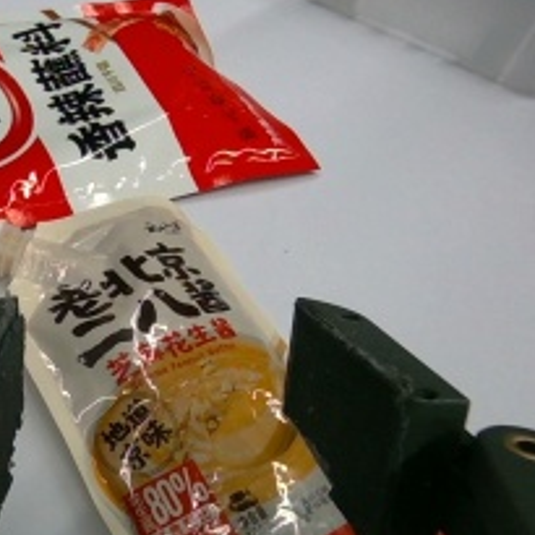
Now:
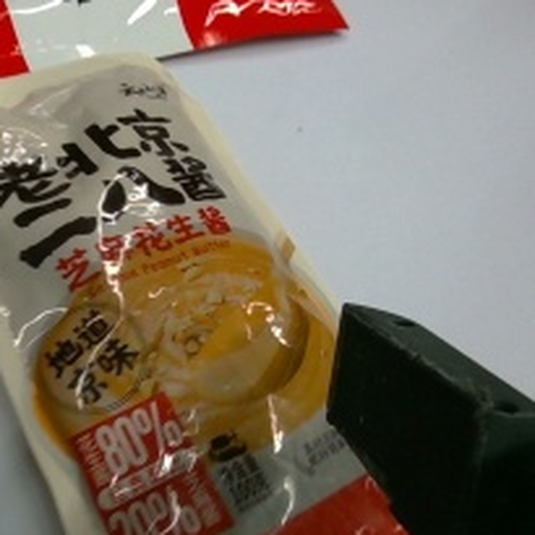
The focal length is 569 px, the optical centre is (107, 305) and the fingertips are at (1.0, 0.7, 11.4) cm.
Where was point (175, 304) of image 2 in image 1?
[197, 393]
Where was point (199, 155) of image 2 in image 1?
[208, 276]
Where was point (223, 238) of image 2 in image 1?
[230, 342]
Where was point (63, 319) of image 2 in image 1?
[114, 406]
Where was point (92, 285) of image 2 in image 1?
[135, 380]
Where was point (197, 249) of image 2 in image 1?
[211, 350]
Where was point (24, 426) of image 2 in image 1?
[89, 489]
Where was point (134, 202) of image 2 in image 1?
[162, 315]
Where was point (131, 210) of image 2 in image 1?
[160, 322]
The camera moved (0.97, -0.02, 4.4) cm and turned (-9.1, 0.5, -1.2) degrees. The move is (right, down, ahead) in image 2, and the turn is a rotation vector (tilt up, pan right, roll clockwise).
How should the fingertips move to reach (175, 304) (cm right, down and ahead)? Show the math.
Same point in image 1: (197, 393)
Lens distortion: small
Corrected for the turn = (197, 393) rotated by (9.1, -0.5, 1.2) degrees = (190, 304)
Disparity in x = 190 - 175 = 15 px
Pixels from centre = 190 - 107 = 83 px
Depth = (focal length * move right - pixels from centre * move ahead) / disparity = (569 * 0.97 - 83 * 4.4) / 15 = (551.93 - 365.2) / 15 = 186.73 / 15 = 12.4 cm
Right of the camera = (x - centre x) * depth / focal length = (175 - 107) * 12.4 / 569 = 1.5 cm
Down from the camera = (y - centre y) * depth / focal length = (304 - 305) * 12.4 / 569 = 0.0 cm
From the fingertips = (right, down, depth) - fingertips = (1.5, 0.0, 12.4) - (1.0, 0.7, 11.4) = (0.5, -0.7, 1.0) cm
Would closing now pinch that exact spot? maybe
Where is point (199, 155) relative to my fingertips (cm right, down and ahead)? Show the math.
Same point in image 1: (208, 276)
Lens distortion: small
Corrected for the turn = (208, 276) rotated by (9.1, -0.5, 1.2) degrees = (206, 186)
Disparity in y = 186 - 155 = 31 px
Pixels from centre = 186 - 305 = -119 px
Depth = (focal length * move down - pixels from centre * move ahead) / disparity = (569 * (-0.02) - (-119) * 4.4) / 31 = (-11.38 - (-523.6)) / 31 = 512.22 / 31 = 16.5 cm
Right of the camera = (x - centre x) * depth / focal length = (199 - 107) * 16.5 / 569 = 2.7 cm
Down from the camera = (y - centre y) * depth / focal length = (155 - 305) * 16.5 / 569 = -4.3 cm
From the fingertips = (right, down, depth) - fingertips = (2.7, -4.3, 16.5) - (1.0, 0.7, 11.4) = (1.7, -5.0, 5.1) cm
Would closing now pinch that exact spot? no
